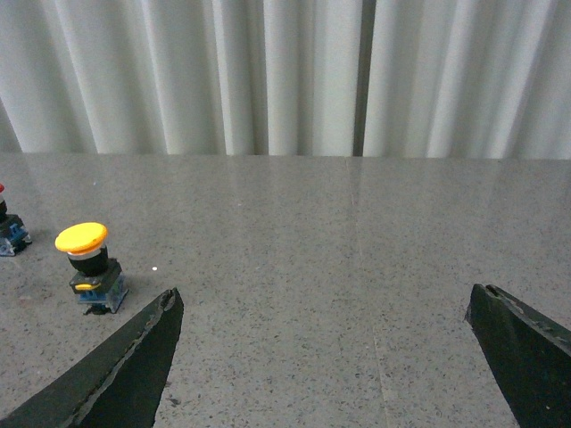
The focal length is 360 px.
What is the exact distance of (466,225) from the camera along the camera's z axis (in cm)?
44.4

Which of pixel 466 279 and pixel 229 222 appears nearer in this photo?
pixel 466 279

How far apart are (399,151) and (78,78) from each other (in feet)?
1.964

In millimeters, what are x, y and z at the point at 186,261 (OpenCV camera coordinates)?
(-105, 46, 378)

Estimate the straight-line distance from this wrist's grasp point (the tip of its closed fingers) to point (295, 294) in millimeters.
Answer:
239

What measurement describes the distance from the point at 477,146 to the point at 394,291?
0.461 m

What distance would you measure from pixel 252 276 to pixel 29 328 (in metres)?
0.196

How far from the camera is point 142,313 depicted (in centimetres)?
8.4

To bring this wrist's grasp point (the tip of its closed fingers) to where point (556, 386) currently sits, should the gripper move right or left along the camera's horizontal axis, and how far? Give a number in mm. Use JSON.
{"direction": "right", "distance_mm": 47}

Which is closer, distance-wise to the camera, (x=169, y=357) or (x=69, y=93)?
(x=169, y=357)

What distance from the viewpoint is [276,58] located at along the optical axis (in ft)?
1.957

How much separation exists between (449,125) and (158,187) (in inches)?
20.07

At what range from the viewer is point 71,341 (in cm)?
28.7

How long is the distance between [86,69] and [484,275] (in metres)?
0.682

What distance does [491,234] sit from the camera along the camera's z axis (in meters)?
0.426

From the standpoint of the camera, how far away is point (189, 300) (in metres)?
0.328

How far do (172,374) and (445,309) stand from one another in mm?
236

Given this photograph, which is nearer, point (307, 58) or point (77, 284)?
point (77, 284)

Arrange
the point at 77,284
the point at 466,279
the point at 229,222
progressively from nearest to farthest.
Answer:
the point at 77,284 → the point at 466,279 → the point at 229,222

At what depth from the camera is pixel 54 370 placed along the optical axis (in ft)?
0.864

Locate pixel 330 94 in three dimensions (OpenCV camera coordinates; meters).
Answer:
(0.079, -0.219, 0.625)

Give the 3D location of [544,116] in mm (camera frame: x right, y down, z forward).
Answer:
(459, -181, 623)

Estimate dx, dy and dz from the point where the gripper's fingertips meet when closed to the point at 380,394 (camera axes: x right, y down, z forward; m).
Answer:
(0.058, 0.101, 0.146)

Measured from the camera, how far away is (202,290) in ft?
1.112

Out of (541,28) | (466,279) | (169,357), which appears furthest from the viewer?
(541,28)

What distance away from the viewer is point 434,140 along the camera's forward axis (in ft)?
2.139

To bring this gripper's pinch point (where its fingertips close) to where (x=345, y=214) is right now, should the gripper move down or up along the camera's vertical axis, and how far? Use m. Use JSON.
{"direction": "up", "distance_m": 0.027}
